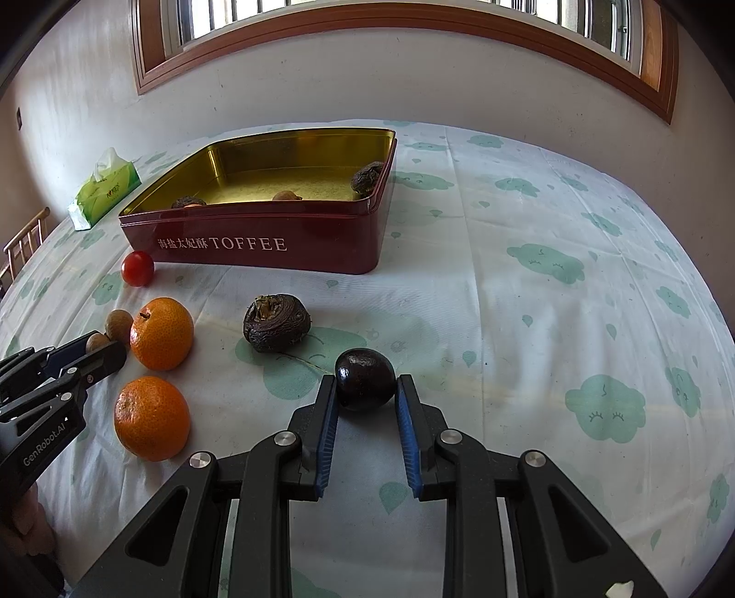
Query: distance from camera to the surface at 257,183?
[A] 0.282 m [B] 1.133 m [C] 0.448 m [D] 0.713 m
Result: [A] 0.282 m
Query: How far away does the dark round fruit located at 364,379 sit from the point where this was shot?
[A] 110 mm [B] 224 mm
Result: [A] 110 mm
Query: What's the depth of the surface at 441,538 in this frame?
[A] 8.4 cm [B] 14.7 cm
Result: [A] 8.4 cm
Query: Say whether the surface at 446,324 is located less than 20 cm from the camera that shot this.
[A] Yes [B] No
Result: [A] Yes
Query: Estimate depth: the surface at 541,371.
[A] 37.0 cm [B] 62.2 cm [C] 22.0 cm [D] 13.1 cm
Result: [D] 13.1 cm
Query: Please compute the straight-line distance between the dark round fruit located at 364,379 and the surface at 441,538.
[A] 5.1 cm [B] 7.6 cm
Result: [B] 7.6 cm
